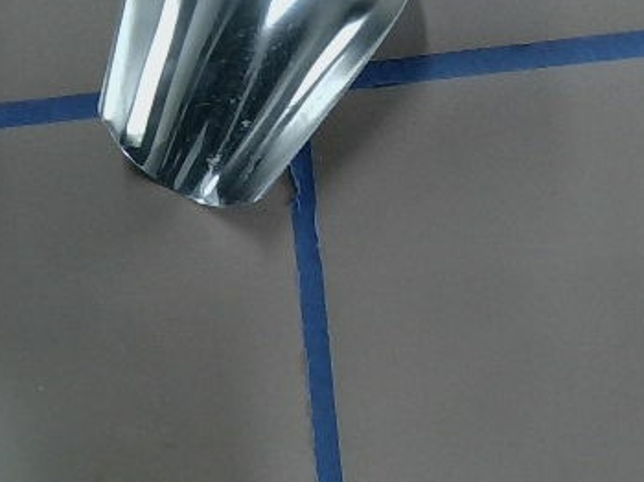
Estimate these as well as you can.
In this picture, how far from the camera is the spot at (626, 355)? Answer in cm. It's about 33.0cm away.
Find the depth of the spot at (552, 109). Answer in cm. The depth is 33.1cm.
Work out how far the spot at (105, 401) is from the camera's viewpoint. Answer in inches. The spot at (105, 401) sits about 13.3in away.
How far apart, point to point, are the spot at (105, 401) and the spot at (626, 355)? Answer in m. I'd say 0.204m.
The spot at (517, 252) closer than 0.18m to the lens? no
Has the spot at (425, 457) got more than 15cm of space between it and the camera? yes
